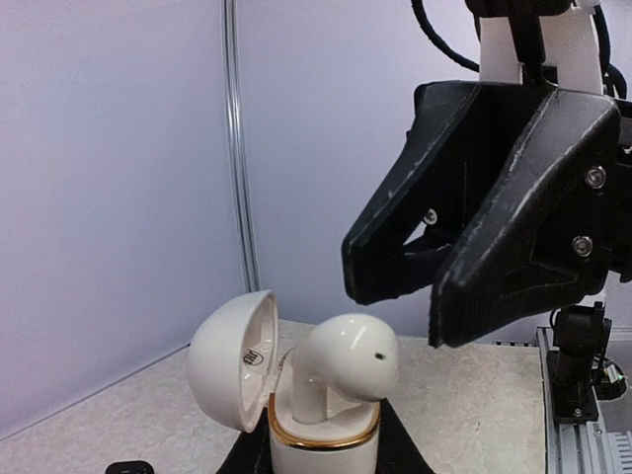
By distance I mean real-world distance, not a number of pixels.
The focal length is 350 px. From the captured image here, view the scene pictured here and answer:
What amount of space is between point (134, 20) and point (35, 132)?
34.3 cm

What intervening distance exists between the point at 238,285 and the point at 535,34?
0.93 meters

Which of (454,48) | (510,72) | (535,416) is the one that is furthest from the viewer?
(454,48)

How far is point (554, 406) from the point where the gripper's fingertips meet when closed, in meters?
0.47

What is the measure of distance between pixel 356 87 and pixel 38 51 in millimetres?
666

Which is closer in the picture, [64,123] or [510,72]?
[510,72]

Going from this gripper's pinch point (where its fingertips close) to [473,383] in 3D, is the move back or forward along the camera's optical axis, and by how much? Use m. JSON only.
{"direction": "forward", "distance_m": 0.398}

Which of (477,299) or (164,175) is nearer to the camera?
(477,299)

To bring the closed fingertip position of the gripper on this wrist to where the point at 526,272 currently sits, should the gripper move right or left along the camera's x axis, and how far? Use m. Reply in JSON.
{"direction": "right", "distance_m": 0.054}

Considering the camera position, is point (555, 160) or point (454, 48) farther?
point (454, 48)

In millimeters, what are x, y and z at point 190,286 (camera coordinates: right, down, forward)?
(-301, 117, 788)

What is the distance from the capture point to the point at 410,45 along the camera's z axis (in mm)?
647

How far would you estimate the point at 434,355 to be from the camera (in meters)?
0.60

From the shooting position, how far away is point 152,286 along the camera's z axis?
69.2 cm

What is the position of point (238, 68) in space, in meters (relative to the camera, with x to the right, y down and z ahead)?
(-0.216, -0.465, 0.869)

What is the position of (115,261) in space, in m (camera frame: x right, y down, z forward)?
(-0.400, 0.047, 0.612)

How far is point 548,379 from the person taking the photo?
1.467ft

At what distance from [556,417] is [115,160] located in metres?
0.87

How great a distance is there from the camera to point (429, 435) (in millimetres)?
394

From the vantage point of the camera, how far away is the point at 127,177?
0.64m

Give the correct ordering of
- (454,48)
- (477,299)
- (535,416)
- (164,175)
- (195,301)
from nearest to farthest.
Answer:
(477,299) → (535,416) → (454,48) → (164,175) → (195,301)

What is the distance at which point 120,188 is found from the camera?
2.042 ft

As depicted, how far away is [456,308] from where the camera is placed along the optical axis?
0.178ft

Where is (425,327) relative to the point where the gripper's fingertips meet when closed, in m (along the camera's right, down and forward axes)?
(0.242, 0.151, 0.648)

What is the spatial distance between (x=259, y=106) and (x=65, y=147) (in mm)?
502

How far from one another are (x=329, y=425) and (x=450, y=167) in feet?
0.23

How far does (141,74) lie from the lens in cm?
63.8
